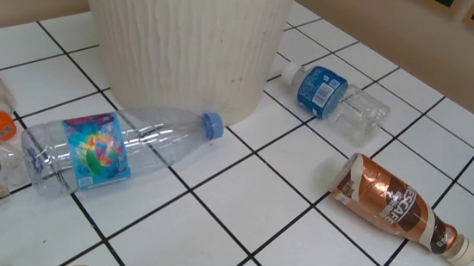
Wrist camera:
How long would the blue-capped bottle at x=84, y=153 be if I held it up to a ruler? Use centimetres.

19.4

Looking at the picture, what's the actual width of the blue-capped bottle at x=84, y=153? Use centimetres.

6.5

